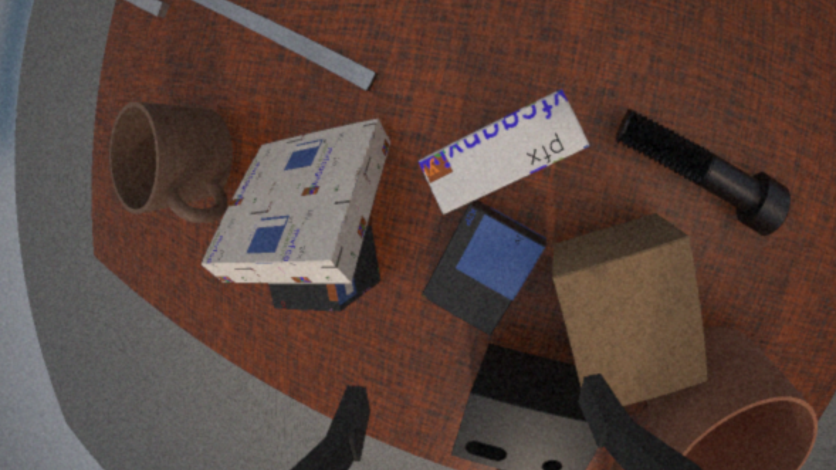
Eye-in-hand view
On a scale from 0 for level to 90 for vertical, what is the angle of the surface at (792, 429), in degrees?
89
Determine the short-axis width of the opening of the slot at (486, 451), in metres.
0.012
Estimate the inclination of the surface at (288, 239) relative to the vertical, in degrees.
43
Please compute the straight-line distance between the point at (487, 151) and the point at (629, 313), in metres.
0.093
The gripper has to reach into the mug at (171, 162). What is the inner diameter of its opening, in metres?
0.073
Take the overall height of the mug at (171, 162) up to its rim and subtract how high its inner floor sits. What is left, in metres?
0.066
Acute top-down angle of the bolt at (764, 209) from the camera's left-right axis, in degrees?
23
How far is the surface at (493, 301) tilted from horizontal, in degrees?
0
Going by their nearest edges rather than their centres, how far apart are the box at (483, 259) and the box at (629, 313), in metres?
0.005
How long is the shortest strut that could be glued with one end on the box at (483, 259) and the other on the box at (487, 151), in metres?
0.005
